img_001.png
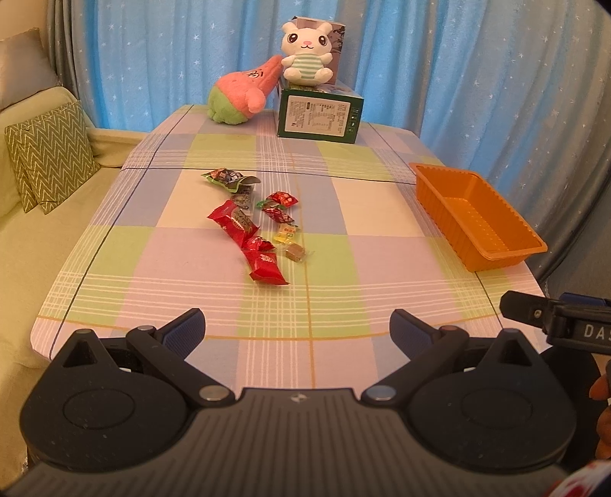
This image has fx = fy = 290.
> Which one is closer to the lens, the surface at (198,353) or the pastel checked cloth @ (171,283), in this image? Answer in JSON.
{"value": "surface at (198,353)"}
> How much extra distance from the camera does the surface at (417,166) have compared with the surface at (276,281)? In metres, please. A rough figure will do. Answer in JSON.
{"value_m": 0.20}
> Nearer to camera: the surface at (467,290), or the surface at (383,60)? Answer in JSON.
{"value": "surface at (467,290)"}
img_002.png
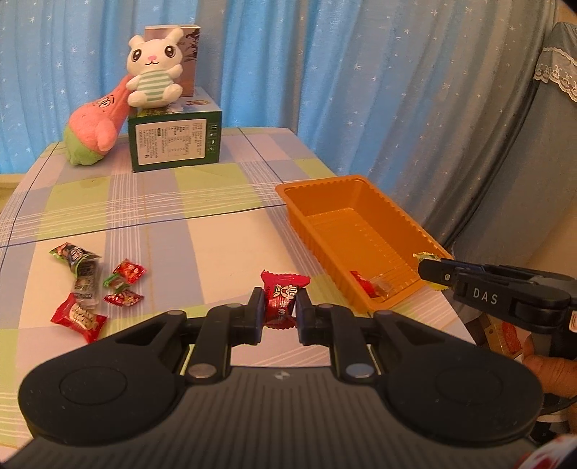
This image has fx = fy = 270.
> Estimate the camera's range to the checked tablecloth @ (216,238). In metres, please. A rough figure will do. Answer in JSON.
{"value_m": 0.43}
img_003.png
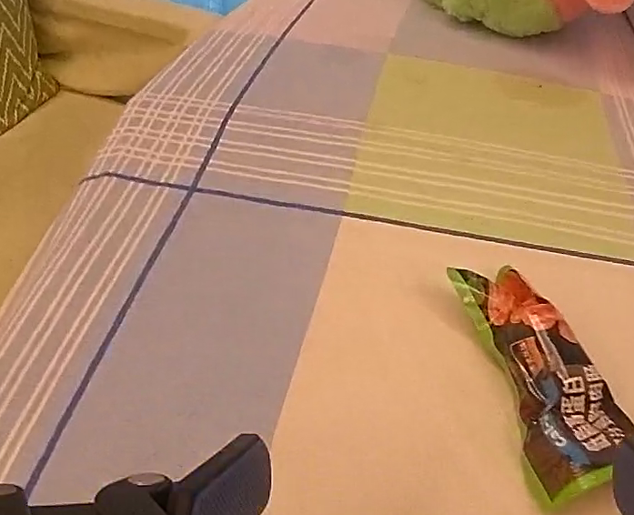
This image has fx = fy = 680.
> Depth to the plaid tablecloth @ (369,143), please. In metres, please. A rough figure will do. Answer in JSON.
{"value_m": 0.37}
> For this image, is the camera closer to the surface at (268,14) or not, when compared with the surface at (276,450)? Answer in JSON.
{"value": false}
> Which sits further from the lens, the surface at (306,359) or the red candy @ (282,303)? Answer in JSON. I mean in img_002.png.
{"value": "surface at (306,359)"}
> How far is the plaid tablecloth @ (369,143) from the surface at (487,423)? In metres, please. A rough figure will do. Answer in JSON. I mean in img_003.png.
{"value_m": 0.18}
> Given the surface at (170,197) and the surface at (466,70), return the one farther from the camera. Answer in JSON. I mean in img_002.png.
{"value": "surface at (466,70)"}
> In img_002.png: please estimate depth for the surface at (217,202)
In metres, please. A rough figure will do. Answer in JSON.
{"value_m": 0.50}
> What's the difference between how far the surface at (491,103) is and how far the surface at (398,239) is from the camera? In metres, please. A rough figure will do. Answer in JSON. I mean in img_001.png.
{"value_m": 0.32}
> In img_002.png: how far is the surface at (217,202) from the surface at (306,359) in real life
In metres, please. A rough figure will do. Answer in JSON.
{"value_m": 0.32}
